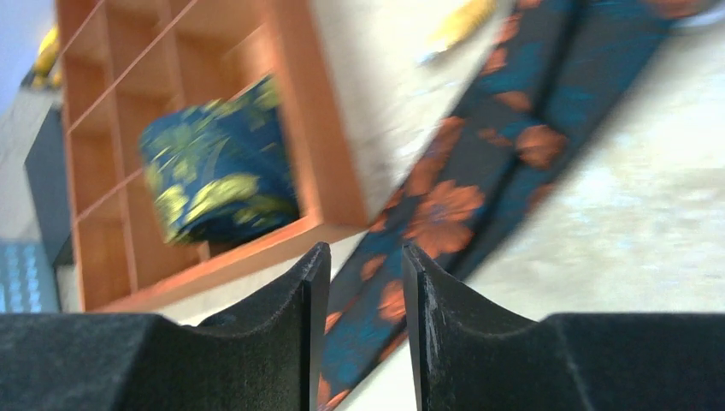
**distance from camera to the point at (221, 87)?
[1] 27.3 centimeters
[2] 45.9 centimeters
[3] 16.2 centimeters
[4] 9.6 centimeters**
1

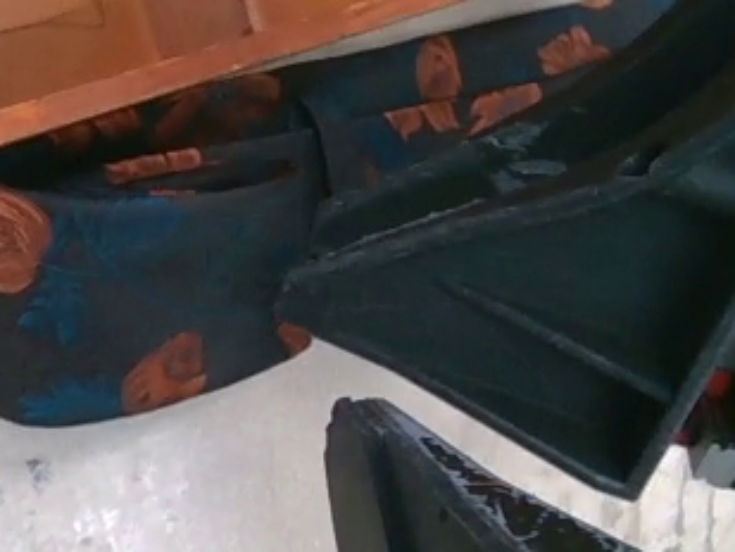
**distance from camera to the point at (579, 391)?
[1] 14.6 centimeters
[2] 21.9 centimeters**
2

